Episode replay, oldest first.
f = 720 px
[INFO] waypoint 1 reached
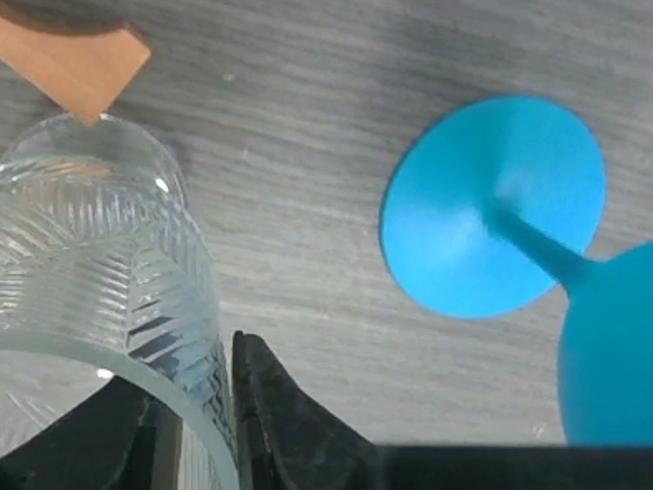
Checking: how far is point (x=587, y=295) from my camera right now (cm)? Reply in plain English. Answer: Seen from the camera, point (x=587, y=295) lies at a depth of 15.3 cm.
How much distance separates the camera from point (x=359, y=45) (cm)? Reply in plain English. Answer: The picture puts point (x=359, y=45) at a depth of 20.7 cm.
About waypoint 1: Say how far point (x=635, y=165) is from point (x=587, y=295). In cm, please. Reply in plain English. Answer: The 3D distance between point (x=635, y=165) and point (x=587, y=295) comes to 11.1 cm.
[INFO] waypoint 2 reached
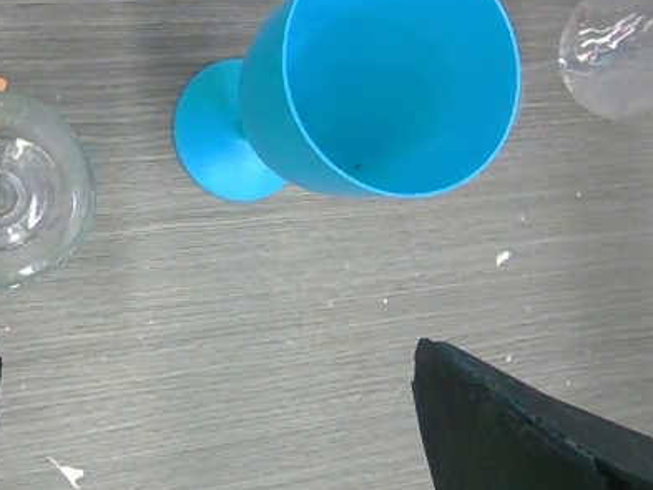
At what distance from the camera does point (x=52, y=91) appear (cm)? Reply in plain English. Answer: Point (x=52, y=91) appears at a camera distance of 33.9 cm.
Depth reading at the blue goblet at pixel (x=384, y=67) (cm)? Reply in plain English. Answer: Measured from the camera, the blue goblet at pixel (x=384, y=67) is 30.0 cm away.
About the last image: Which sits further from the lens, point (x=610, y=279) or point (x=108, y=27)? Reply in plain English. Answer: Of point (x=108, y=27) and point (x=610, y=279), the more distant from the viewpoint is point (x=610, y=279).
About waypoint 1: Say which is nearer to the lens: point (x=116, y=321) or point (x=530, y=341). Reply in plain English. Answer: Of point (x=530, y=341) and point (x=116, y=321), the one nearer the lens is point (x=116, y=321).
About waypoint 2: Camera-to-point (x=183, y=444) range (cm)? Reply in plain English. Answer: Relative to the camera, point (x=183, y=444) sits at a depth of 37.8 cm.
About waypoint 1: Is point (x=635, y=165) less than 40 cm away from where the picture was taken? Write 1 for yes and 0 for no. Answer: 1
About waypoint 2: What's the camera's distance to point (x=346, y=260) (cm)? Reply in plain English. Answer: The distance between the lens and point (x=346, y=260) is 41.3 cm.
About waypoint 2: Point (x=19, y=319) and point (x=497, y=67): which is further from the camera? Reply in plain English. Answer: Of point (x=19, y=319) and point (x=497, y=67), the one with the larger depth is point (x=19, y=319).
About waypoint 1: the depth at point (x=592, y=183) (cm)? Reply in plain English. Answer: From where the picture was taken, point (x=592, y=183) is about 24.3 cm away.
